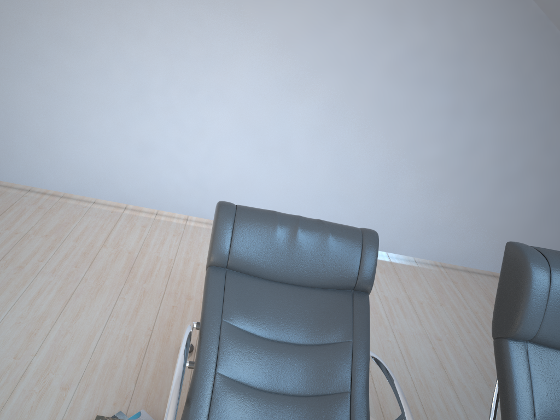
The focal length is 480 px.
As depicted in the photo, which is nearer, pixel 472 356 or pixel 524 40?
pixel 472 356

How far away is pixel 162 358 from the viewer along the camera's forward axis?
2.50m

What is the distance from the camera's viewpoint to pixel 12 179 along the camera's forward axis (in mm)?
3778

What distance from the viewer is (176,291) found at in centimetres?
305

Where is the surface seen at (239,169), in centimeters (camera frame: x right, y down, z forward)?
(-32, -32, 382)

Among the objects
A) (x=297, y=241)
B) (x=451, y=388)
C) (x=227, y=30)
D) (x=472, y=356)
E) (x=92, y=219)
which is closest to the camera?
(x=297, y=241)

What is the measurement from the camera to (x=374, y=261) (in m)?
2.10

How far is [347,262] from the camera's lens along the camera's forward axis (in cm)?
209

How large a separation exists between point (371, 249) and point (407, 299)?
168cm

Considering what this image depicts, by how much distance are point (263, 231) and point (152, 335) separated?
1040mm

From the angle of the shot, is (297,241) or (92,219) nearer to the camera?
(297,241)

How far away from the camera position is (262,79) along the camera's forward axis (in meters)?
3.55

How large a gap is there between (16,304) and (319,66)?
2481 mm

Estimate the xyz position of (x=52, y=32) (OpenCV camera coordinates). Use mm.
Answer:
(-1574, -1229, 3359)

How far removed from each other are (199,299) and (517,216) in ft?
9.09

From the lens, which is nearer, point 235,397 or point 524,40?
point 235,397

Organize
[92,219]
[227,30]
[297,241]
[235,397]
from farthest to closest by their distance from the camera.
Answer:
1. [92,219]
2. [227,30]
3. [297,241]
4. [235,397]

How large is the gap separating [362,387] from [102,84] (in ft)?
9.20

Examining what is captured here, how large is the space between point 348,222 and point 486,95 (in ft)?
4.72

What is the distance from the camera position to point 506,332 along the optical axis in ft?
5.10

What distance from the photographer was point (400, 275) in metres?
3.94

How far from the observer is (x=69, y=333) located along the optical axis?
2516mm

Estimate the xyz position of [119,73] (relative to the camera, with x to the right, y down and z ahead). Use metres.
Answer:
(-1.16, -0.98, 3.49)
